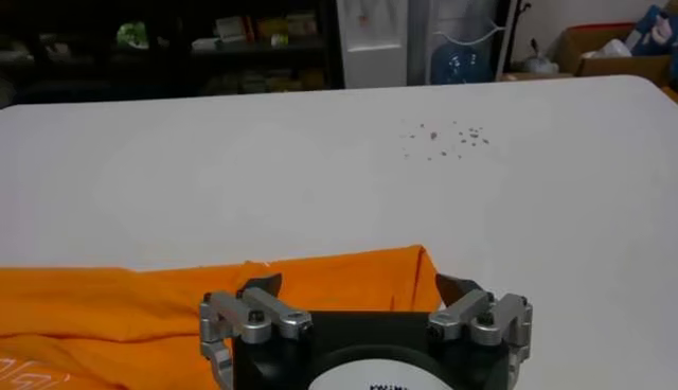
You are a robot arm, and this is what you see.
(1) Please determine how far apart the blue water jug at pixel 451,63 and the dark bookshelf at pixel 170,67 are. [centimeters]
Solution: 122 centimeters
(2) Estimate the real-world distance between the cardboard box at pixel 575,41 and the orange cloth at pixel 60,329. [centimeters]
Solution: 218 centimeters
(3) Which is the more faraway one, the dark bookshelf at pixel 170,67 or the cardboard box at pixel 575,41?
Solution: the cardboard box
